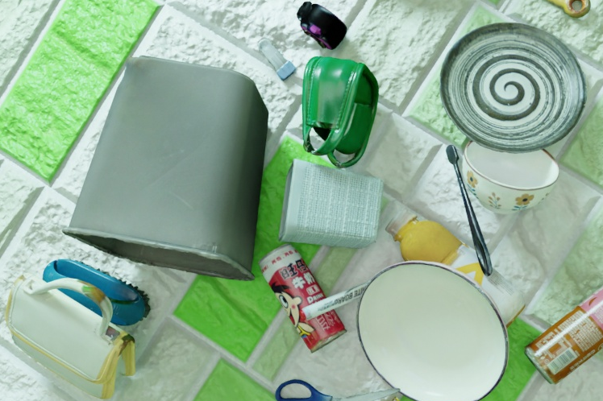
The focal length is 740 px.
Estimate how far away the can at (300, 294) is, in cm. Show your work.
Edge pixels: (273, 249), (330, 342)
Physical span parallel to the image plane ≈ 13.6 cm
Apparent span = √((330 - 273)² + (342 - 249)²) = 109 px
Distance = focal length × physical span / apparent span = 740 × 13.6 / 109 = 92.3 cm
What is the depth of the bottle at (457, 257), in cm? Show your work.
Edge pixels: (383, 217), (523, 307)
Physical span parallel to the image plane ≈ 20.2 cm
Apparent span = √((523 - 383)² + (307 - 217)²) = 166 px
Distance = focal length × physical span / apparent span = 740 × 20.2 / 166 = 90.0 cm
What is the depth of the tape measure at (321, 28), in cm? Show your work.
Edge pixels: (299, 7), (341, 41)
Physical span parallel to the image plane ≈ 6.8 cm
Apparent span = √((341 - 299)² + (41 - 7)²) = 54 px
Distance = focal length × physical span / apparent span = 740 × 6.8 / 54 = 93.2 cm
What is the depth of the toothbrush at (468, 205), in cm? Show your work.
Edge pixels: (450, 144), (489, 276)
Physical span parallel to the image plane ≈ 16.5 cm
Apparent span = √((489 - 450)² + (276 - 144)²) = 138 px
Distance = focal length × physical span / apparent span = 740 × 16.5 / 138 = 88.5 cm
